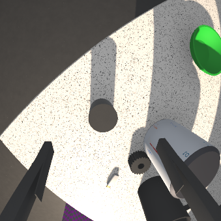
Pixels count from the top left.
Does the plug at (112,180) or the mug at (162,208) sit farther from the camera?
The plug
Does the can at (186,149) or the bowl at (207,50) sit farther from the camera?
The bowl
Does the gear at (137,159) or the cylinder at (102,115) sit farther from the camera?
The gear
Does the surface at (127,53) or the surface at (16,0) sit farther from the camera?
The surface at (16,0)
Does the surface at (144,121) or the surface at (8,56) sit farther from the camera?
The surface at (8,56)
